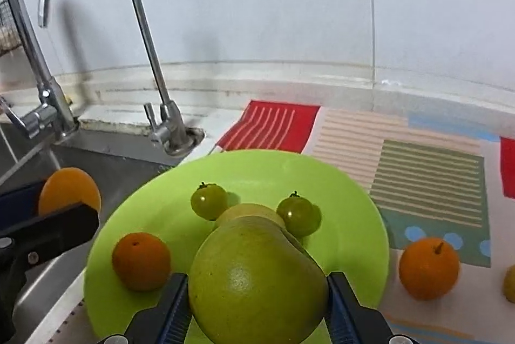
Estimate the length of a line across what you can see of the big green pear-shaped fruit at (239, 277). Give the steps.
Physical size ≈ 4.7 cm
Edge pixels: (204, 241), (303, 341)
Size in pixels = √((303 - 204)² + (341 - 241)²) = 141 px
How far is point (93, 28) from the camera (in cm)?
46.3
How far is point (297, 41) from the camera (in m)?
0.353
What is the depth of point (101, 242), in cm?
24.4
